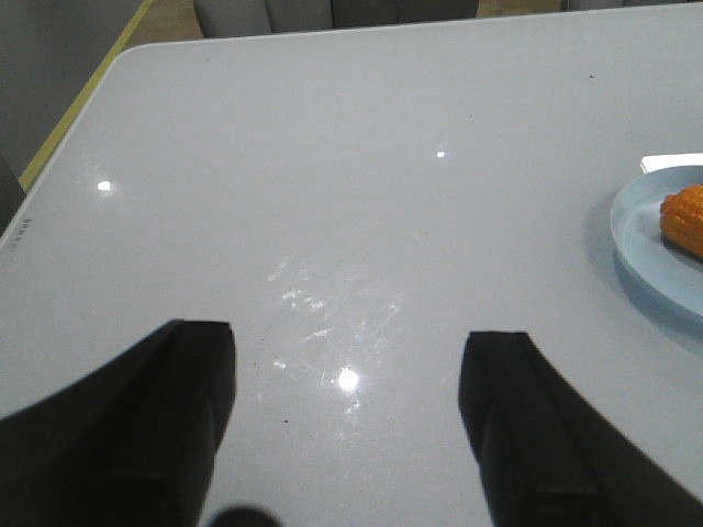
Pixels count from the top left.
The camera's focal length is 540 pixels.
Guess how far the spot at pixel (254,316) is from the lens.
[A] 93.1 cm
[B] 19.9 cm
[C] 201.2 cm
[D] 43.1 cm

D

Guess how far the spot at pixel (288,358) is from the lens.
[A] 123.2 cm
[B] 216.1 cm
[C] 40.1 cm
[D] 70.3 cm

C

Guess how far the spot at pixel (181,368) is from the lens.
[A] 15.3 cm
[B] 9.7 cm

B

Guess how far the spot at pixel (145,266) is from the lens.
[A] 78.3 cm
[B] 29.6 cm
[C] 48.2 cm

C

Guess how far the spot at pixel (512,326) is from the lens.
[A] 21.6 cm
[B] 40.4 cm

B

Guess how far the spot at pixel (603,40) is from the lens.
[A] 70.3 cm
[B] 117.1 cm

A

